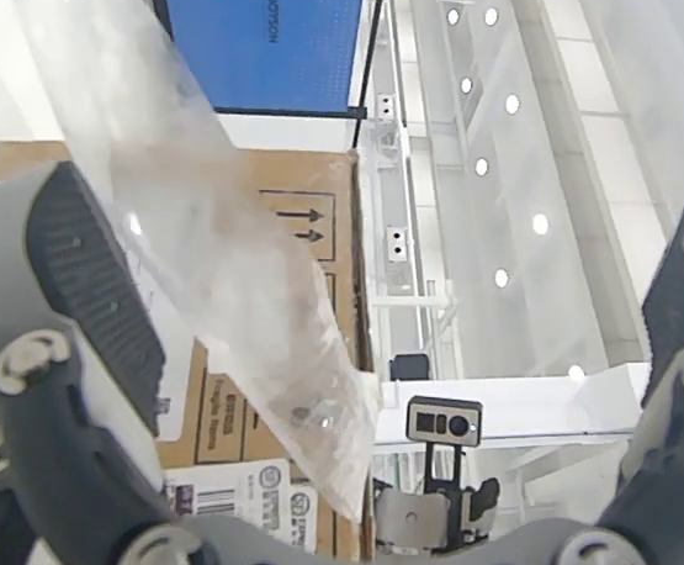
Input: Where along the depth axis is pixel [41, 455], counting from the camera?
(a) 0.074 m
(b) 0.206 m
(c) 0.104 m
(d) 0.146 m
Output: a
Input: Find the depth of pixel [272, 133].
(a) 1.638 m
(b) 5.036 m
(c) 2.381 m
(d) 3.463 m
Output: d
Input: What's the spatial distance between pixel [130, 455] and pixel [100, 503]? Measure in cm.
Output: 1.0 cm
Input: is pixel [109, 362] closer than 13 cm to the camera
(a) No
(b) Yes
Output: b
